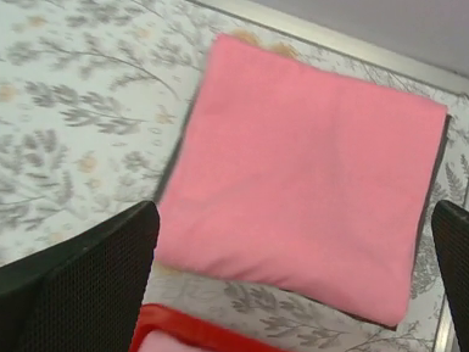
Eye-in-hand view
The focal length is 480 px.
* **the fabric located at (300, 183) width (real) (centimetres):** 21.3
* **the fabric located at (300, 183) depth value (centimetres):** 41.3
